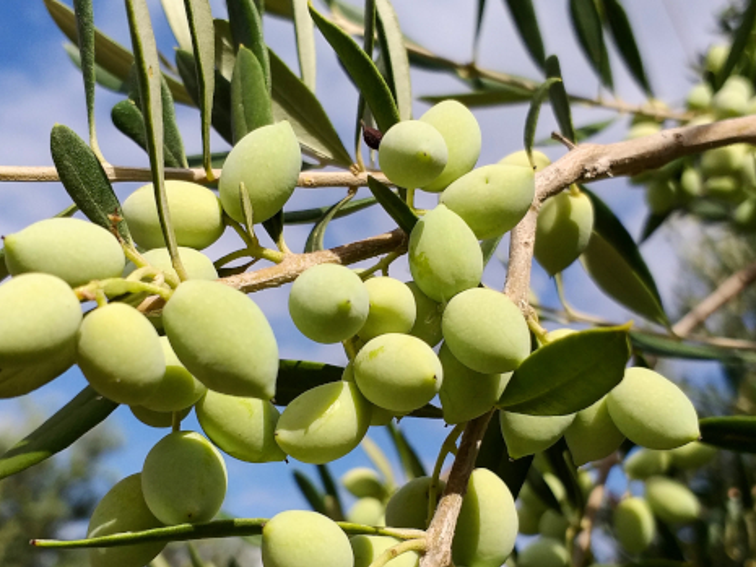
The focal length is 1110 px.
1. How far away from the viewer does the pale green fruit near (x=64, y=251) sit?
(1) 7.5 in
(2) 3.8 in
1
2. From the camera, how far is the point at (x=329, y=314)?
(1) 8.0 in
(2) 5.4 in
1
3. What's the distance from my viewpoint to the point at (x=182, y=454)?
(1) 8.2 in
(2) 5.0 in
1
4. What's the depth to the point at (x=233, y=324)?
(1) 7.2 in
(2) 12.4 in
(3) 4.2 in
1
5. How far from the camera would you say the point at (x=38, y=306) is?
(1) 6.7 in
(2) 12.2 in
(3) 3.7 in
1
